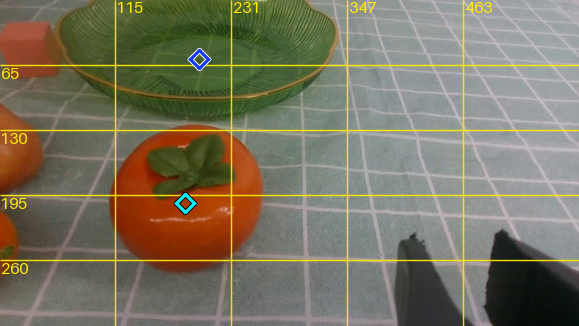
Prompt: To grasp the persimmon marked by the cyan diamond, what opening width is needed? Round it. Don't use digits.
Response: eight centimetres

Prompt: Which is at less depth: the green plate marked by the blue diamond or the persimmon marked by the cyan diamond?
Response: the persimmon

